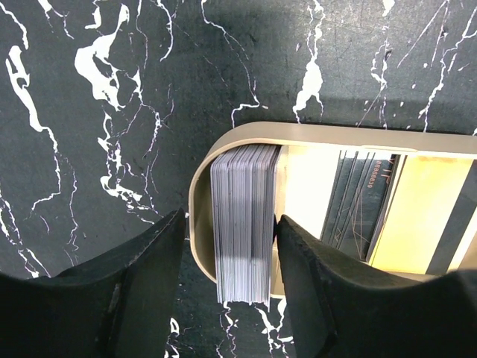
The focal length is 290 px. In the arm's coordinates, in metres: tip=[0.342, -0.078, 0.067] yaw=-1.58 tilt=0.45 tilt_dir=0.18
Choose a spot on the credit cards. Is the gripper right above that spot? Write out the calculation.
Credit cards: pixel (243, 220)
Going straight down, the gripper lands at: (229, 218)
Gap right in the picture ≈ 0.008 m
Gap up in the picture ≈ 0.008 m
Picture right, in the arm's axes = (cos(yaw), sin(yaw)) = (cos(-1.58), sin(-1.58)) = (-0.009, -1.000)
Picture up, in the arm's axes = (-sin(yaw), cos(yaw)) = (1.000, -0.009)
Move = gap right × picture right + gap up × picture up = 0.008 × (-0.009, -1.000) + 0.008 × (1.000, -0.009) = (0.008, -0.008) m
Goal = tip + move = (0.342, -0.078) + (0.008, -0.008) = (0.350, -0.086) m
Length of the move = √(0.008² + (-0.008)²) = 0.011 m
Lined up (within 0.02 m)? 0.011 < 0.02, so yes
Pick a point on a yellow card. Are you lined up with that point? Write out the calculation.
Yellow card: pixel (417, 216)
Going straight down, the gripper lands at: (229, 218)
Gap right in the picture ≈ 0.113 m
Gap up in the picture ≈ -0.015 m
Picture right, in the arm's axes = (cos(yaw), sin(yaw)) = (cos(-1.58), sin(-1.58)) = (-0.009, -1.000)
Picture up, in the arm's axes = (-sin(yaw), cos(yaw)) = (1.000, -0.009)
Move = gap right × picture right + gap up × picture up = 0.113 × (-0.009, -1.000) + (-0.015) × (1.000, -0.009) = (-0.016, -0.113) m
Goal = tip + move = (0.342, -0.078) + (-0.016, -0.113) = (0.326, -0.191) m
Length of the move = √((-0.016)² + (-0.113)²) = 0.114 m
Lined up (within 0.02 m)? 0.114 ≥ 0.02, so no
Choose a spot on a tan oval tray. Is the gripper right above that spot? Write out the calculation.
Tan oval tray: pixel (200, 224)
Going straight down, the gripper lands at: (229, 218)
Gap right in the picture ≈ -0.017 m
Gap up in the picture ≈ -0.007 m
Picture right, in the arm's axes = (cos(yaw), sin(yaw)) = (cos(-1.58), sin(-1.58)) = (-0.009, -1.000)
Picture up, in the arm's axes = (-sin(yaw), cos(yaw)) = (1.000, -0.009)
Move = gap right × picture right + gap up × picture up = -0.017 × (-0.009, -1.000) + (-0.007) × (1.000, -0.009) = (-0.007, 0.017) m
Goal = tip + move = (0.342, -0.078) + (-0.007, 0.017) = (0.335, -0.061) m
Length of the move = √((-0.007)² + 0.017²) = 0.018 m
Lined up (within 0.02 m)? 0.018 < 0.02, so yes
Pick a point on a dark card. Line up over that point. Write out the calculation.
Dark card: pixel (358, 201)
Going straight down, the gripper lands at: (229, 218)
Gap right in the picture ≈ 0.078 m
Gap up in the picture ≈ -0.010 m (as if seen from straight overhead; perspective puts the point's pixel above the landing spot)
Picture right, in the arm's axes = (cos(yaw), sin(yaw)) = (cos(-1.58), sin(-1.58)) = (-0.009, -1.000)
Picture up, in the arm's axes = (-sin(yaw), cos(yaw)) = (1.000, -0.009)
Move = gap right × picture right + gap up × picture up = 0.078 × (-0.009, -1.000) + (-0.010) × (1.000, -0.009) = (-0.011, -0.078) m
Goal = tip + move = (0.342, -0.078) + (-0.011, -0.078) = (0.331, -0.156) m
Length of the move = √((-0.011)² + (-0.078)²) = 0.079 m
Already lined up (within 0.02 m)? 0.079 ≥ 0.02, so no
